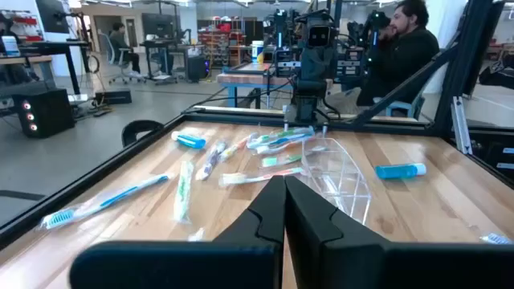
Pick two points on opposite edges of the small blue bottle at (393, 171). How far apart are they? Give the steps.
True size ≈ 9.1 cm
Opposite edges: (377, 173), (425, 169)
Apparent size = √((425 - 377)² + (173 - 169)²) = 48 px
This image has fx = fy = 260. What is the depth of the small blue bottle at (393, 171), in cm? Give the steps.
Depth = focal length · true size / apparent size = 260 · 9.1 / 48 = 49.3 cm
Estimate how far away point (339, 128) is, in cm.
69.3
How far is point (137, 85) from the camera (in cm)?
422.5
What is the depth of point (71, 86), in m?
3.43
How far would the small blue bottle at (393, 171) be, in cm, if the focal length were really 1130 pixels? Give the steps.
Depth = focal length · true size / apparent size = 1130 · 9.1 / 48 = 214.2 cm
